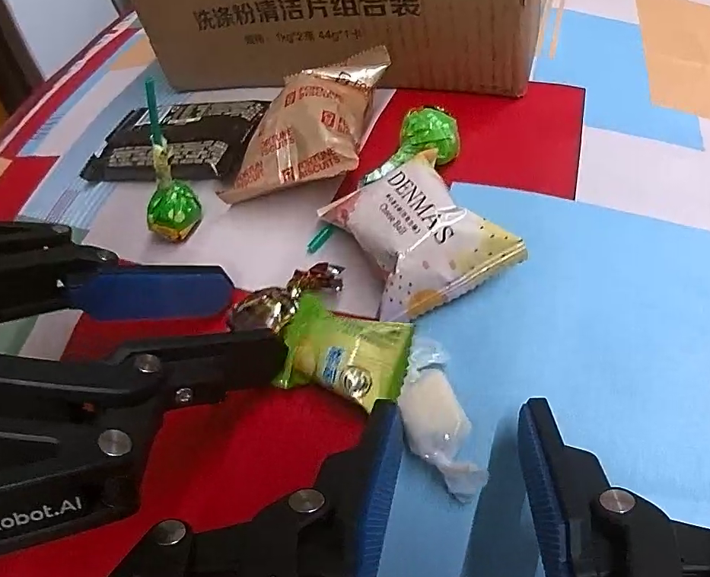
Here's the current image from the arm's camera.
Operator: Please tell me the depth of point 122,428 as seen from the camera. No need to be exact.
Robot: It's roughly 3 inches from the lens.
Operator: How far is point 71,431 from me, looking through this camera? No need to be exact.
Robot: Its depth is about 3 inches.
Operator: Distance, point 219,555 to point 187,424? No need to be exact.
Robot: Estimated: 3 inches.
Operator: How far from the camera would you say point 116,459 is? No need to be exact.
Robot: Maybe 3 inches.
